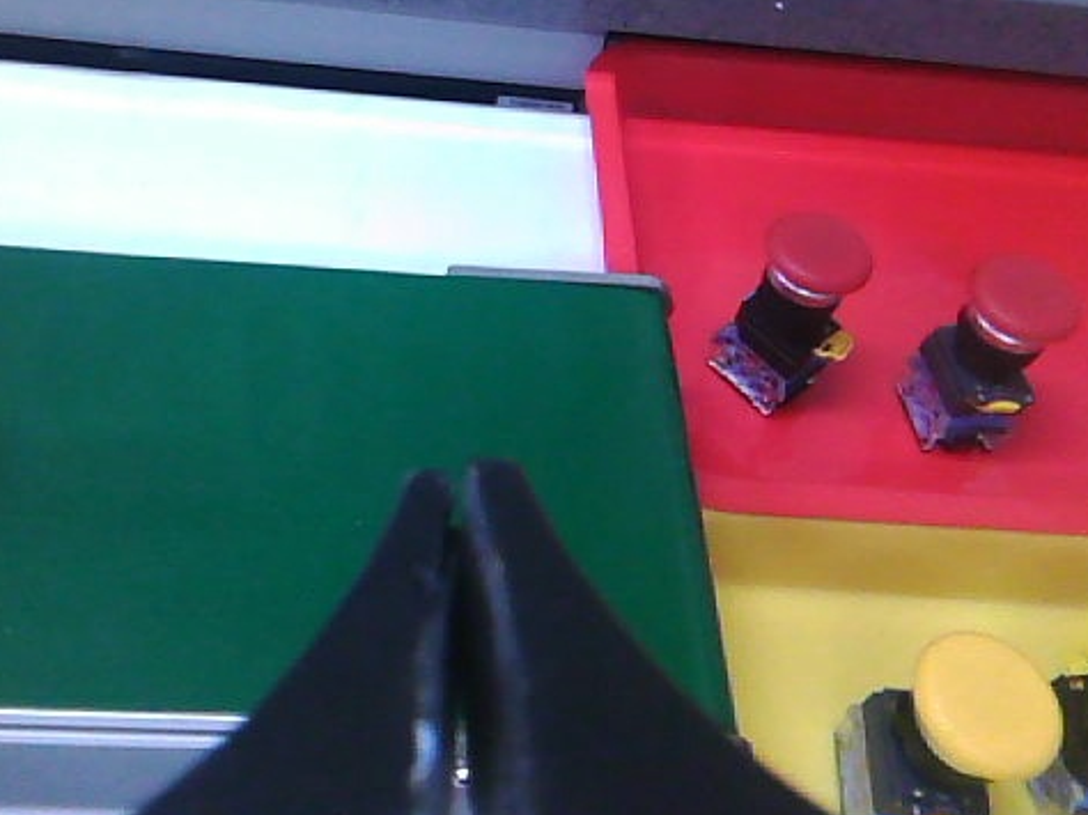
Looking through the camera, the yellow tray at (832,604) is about thirty-nine centimetres away.
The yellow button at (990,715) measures four centimetres across.
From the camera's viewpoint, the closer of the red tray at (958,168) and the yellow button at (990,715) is the yellow button.
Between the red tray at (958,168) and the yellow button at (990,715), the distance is thirty-two centimetres.
